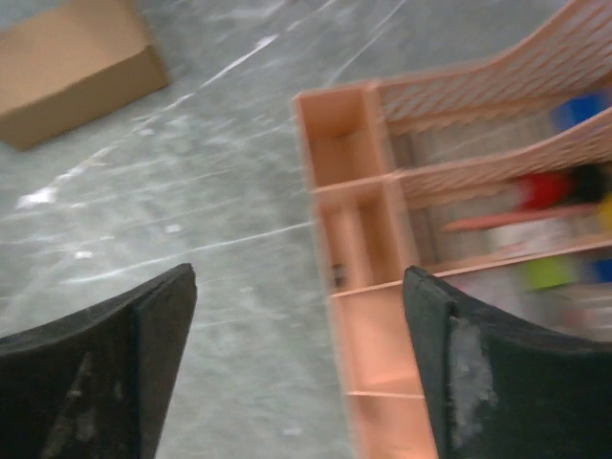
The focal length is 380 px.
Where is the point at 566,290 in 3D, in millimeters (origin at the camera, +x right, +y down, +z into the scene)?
(216, 54, 318)

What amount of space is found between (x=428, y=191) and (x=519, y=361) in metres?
0.303

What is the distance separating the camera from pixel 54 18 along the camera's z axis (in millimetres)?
374

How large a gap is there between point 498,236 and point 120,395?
0.337 metres

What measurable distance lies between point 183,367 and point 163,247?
0.118 meters

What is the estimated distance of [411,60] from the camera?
15.95 inches

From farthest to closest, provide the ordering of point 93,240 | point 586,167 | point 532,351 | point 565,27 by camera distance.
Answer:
point 93,240 > point 586,167 > point 565,27 > point 532,351

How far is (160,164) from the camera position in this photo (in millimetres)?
393

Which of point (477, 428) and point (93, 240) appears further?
point (93, 240)

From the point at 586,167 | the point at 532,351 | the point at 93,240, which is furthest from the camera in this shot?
the point at 93,240

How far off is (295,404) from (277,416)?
1.9 centimetres

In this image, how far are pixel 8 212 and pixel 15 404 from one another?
428 mm

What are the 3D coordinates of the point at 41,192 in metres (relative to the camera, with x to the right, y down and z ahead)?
(-0.287, -0.036, 0.393)

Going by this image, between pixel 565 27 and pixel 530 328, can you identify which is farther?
pixel 565 27

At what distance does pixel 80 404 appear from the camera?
0.079 meters

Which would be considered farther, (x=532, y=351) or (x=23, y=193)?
(x=23, y=193)

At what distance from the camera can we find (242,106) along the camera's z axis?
403 millimetres

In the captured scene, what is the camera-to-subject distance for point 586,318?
0.936 ft

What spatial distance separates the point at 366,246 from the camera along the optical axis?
1.170 ft

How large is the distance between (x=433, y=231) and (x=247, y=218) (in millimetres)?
184

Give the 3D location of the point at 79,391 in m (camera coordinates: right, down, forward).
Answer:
(-0.049, 0.035, 0.079)

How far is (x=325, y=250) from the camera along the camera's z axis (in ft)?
1.101

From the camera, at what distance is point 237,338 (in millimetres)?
355
